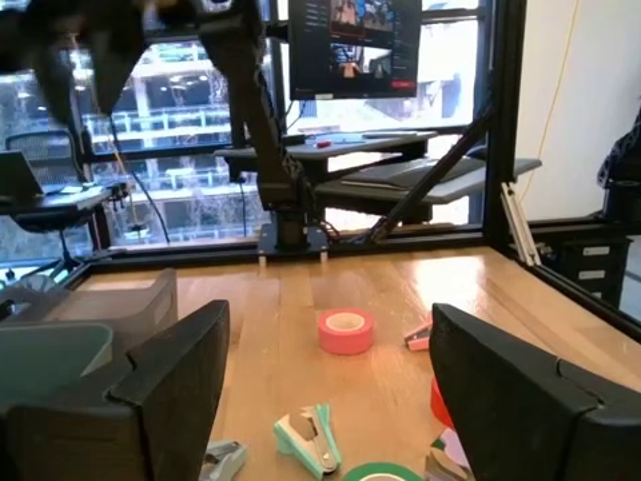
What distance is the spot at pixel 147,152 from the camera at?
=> The distance between the lens and the spot at pixel 147,152 is 3325 millimeters.
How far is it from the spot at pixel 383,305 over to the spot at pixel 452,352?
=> Measured in 3D, the distance from the spot at pixel 383,305 to the spot at pixel 452,352 is 489 millimeters.
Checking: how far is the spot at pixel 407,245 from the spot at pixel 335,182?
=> The distance of the spot at pixel 407,245 from the spot at pixel 335,182 is about 374 millimeters.
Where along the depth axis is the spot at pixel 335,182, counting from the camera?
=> The distance from the camera to the spot at pixel 335,182 is 1101 millimeters.
